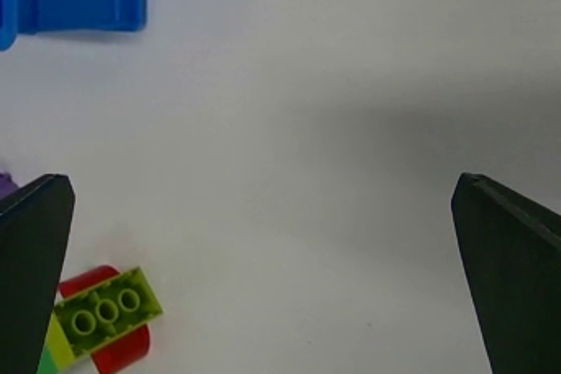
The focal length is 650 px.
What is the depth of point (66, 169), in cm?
41.6
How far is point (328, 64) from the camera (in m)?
0.290
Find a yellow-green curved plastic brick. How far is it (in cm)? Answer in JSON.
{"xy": [99, 317], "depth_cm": 35.2}
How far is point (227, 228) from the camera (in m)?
0.339
